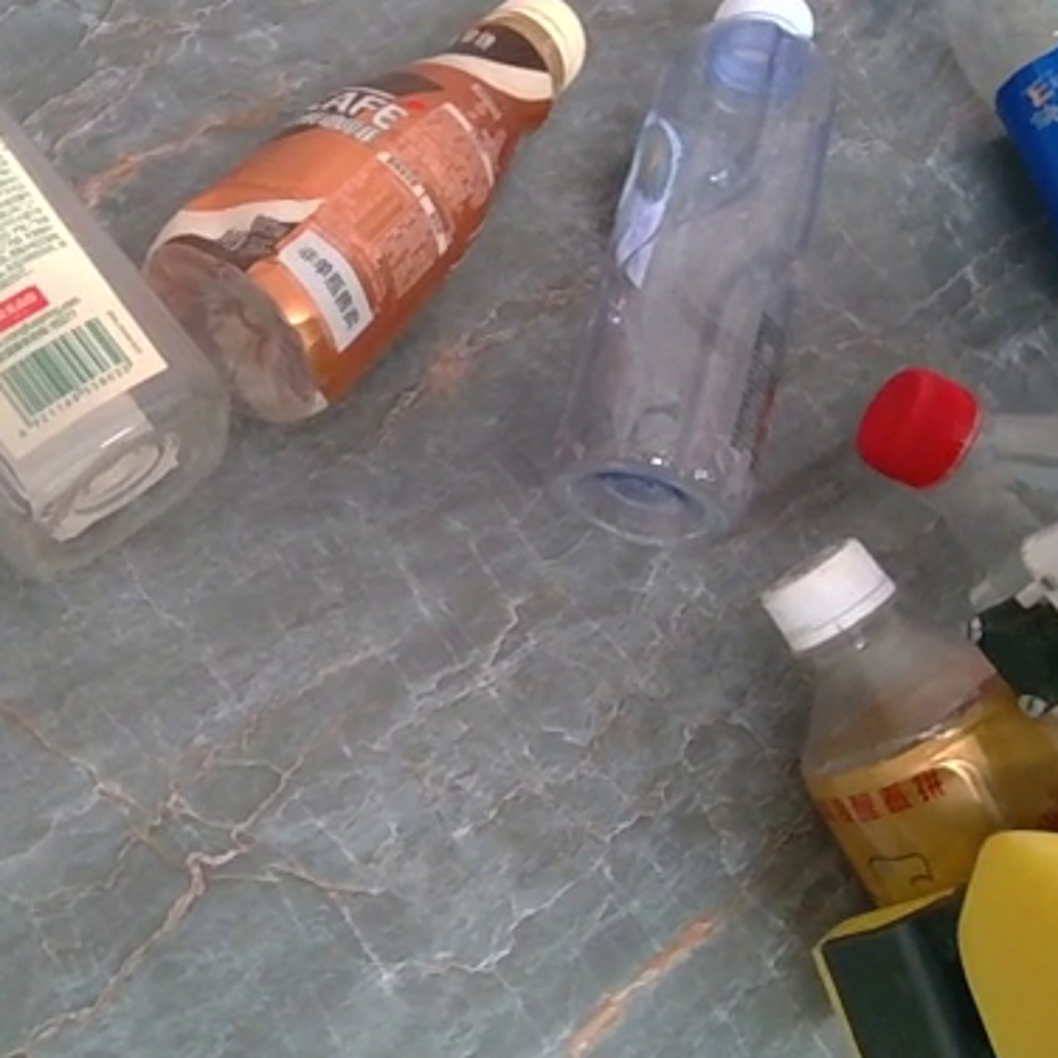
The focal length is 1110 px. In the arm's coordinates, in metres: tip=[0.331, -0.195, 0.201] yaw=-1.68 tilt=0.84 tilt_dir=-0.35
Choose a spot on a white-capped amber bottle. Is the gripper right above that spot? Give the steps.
White-capped amber bottle: at (918, 749)
Going straight down, the gripper lands at: (220, 886)
Gap right in the picture: about 0.160 m
Gap up in the picture: about 0.030 m
Picture right, in the arm's axes = (cos(yaw), sin(yaw)) = (cos(-1.68), sin(-1.68)) = (-0.109, -0.994)
Picture up, in the arm's axes = (-sin(yaw), cos(yaw)) = (0.994, -0.109)
Move = gap right * picture right + gap up * picture up = 0.160 * (-0.109, -0.994) + 0.030 * (0.994, -0.109) = (0.012, -0.162) m
Goal = tip + move = (0.331, -0.195) + (0.012, -0.162) = (0.343, -0.357) m
Distance to move = sqrt(0.012^2 + (-0.162)^2) = 0.162 m
Lined up (within 0.02 m)? 0.162 >= 0.02, so no
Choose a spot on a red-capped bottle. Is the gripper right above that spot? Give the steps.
Red-capped bottle: at (918, 429)
Going straight down, the gripper lands at: (220, 886)
Gap right in the picture: about 0.175 m
Gap up in the picture: about 0.114 m
Picture right, in the arm's axes = (cos(yaw), sin(yaw)) = (cos(-1.68), sin(-1.68)) = (-0.109, -0.994)
Picture up, in the arm's axes = (-sin(yaw), cos(yaw)) = (0.994, -0.109)
Move = gap right * picture right + gap up * picture up = 0.175 * (-0.109, -0.994) + 0.114 * (0.994, -0.109) = (0.094, -0.186) m
Goal = tip + move = (0.331, -0.195) + (0.094, -0.186) = (0.425, -0.381) m
Distance to move = sqrt(0.094^2 + (-0.186)^2) = 0.208 m
Lined up (within 0.02 m)? 0.208 >= 0.02, so no
